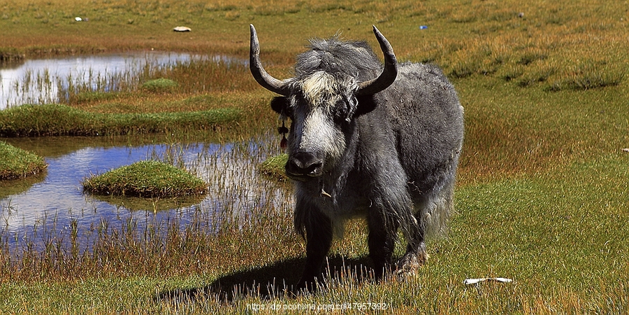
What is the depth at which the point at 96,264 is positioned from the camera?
864 centimetres

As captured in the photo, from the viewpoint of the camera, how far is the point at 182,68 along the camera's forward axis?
84.2ft

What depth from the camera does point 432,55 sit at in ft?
75.4

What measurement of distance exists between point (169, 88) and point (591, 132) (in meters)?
13.5

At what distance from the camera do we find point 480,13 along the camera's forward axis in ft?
126

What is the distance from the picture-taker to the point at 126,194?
40.8 feet

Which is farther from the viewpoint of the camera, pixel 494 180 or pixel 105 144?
pixel 105 144

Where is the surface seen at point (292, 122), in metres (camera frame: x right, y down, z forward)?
(-0.20, -0.31, 6.32)

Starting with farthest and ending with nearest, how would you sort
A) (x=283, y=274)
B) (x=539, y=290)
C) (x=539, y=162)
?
(x=539, y=162) → (x=283, y=274) → (x=539, y=290)

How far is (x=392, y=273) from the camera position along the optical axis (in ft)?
22.7

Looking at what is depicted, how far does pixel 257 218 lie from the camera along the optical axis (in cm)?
1020

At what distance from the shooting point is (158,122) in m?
17.8

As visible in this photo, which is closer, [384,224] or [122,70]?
[384,224]

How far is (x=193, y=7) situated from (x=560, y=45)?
34.4 meters

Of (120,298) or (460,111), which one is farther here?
(460,111)

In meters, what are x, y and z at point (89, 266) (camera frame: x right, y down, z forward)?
(-2.73, 1.32, 8.59)

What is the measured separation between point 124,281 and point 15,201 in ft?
17.1

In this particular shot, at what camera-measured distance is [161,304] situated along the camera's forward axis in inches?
250

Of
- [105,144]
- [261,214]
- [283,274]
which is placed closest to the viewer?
[283,274]

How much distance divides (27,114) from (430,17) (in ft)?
87.8

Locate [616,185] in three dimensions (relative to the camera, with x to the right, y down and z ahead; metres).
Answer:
(4.45, 0.42, 10.44)

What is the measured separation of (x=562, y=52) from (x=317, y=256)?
16026 millimetres

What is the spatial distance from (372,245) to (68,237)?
5206mm
